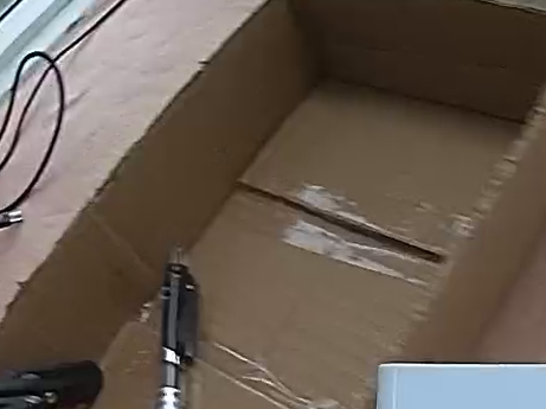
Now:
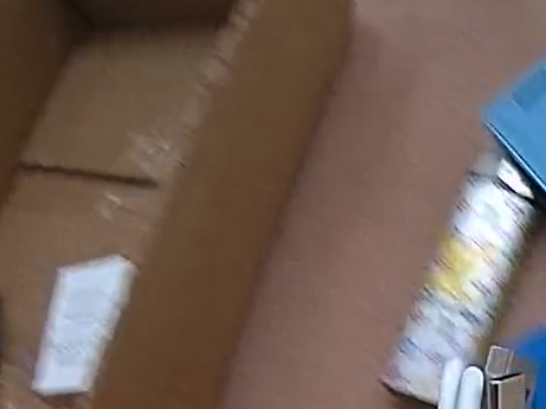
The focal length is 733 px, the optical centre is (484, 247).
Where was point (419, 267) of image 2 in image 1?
out of view
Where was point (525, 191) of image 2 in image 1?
out of view
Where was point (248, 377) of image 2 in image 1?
out of view
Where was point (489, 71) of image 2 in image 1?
out of view
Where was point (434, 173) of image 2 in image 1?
out of view
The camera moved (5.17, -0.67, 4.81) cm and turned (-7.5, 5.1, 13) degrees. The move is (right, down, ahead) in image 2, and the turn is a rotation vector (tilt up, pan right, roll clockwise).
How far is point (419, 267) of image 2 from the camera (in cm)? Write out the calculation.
Match in image 1: out of view, so can't triangulate
Depth: about 22.5 cm
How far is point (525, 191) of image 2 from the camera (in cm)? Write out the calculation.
Match in image 1: out of view, so can't triangulate
Depth: about 21.7 cm
